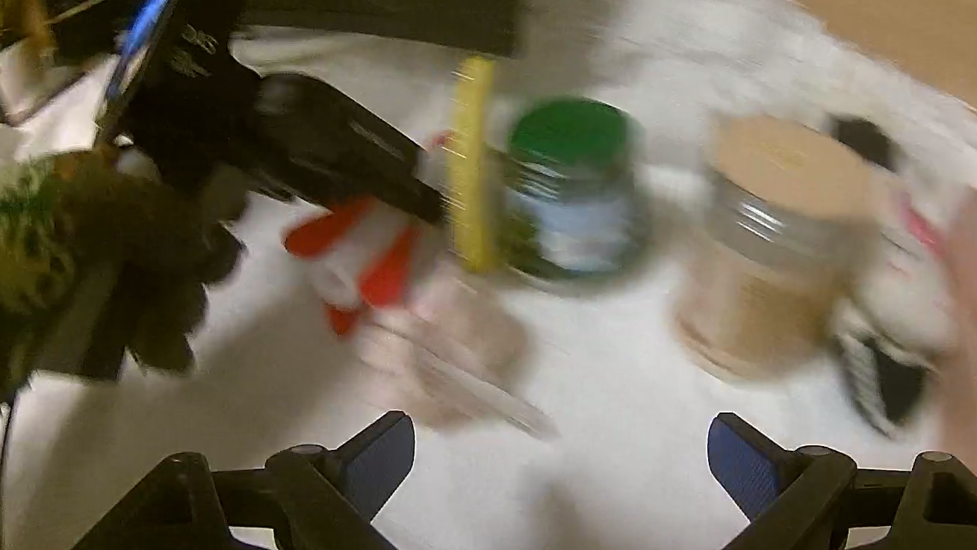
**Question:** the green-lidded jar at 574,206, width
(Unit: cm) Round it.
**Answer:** Around 7 centimetres

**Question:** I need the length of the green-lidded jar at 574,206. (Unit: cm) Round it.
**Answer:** Around 9 centimetres

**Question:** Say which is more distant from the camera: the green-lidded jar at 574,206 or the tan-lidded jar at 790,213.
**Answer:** The green-lidded jar

